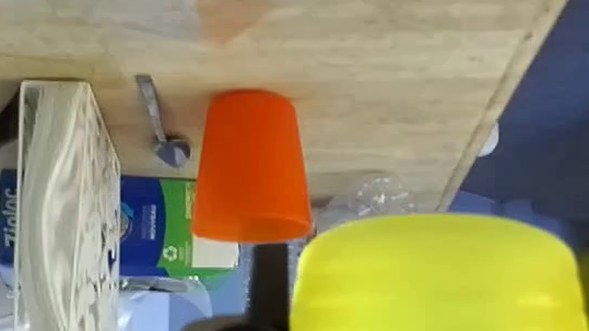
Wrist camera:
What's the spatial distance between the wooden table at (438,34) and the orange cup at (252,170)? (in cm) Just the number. 13.8
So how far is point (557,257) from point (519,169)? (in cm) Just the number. 302.4
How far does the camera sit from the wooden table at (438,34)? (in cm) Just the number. 43.0
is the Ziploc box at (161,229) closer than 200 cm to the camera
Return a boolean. True
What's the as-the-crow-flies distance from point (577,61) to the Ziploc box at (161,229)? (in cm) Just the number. 183.9
